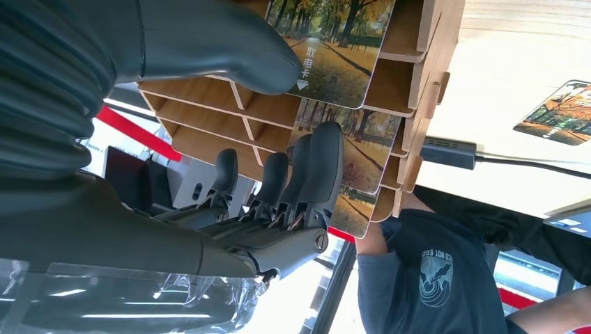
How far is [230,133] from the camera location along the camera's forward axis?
182 mm

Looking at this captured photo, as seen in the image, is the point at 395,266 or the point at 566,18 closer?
the point at 566,18

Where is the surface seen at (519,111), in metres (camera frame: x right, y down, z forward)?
(0.165, -0.044, 0.218)

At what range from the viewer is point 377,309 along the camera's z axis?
536 millimetres

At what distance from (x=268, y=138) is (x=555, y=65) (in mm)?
171

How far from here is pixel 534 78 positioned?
0.609 ft

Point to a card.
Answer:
(335,56)

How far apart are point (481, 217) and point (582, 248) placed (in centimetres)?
16.7

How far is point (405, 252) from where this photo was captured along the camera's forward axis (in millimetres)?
588

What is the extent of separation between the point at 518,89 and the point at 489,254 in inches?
20.75

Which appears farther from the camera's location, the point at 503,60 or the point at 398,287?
the point at 398,287

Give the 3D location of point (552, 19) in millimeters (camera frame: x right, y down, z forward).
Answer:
(128, -75, 148)

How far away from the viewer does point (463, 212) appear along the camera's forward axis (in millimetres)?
615

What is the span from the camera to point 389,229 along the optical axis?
2.073ft

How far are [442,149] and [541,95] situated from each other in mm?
105

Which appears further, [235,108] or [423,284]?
[423,284]

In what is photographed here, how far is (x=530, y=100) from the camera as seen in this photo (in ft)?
0.671

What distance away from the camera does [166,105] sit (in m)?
0.197
